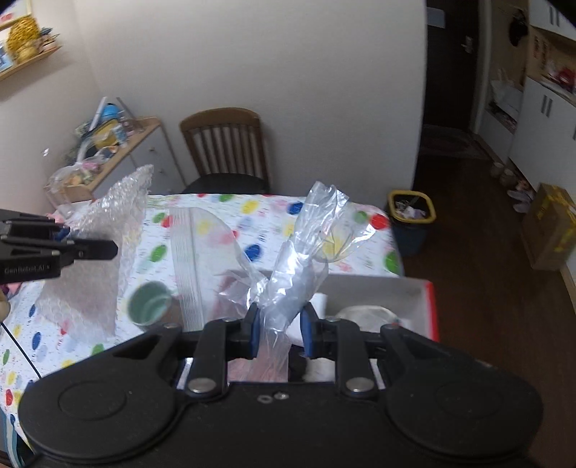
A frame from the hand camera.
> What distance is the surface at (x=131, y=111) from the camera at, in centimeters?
116.8 centimeters
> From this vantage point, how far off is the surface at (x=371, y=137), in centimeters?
114.8 centimeters
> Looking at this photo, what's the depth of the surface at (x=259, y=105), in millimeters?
1113 millimeters
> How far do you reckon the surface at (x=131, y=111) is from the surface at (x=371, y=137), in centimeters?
126.9 centimeters
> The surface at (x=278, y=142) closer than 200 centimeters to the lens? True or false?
True
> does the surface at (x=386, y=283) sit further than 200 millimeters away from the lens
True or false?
True
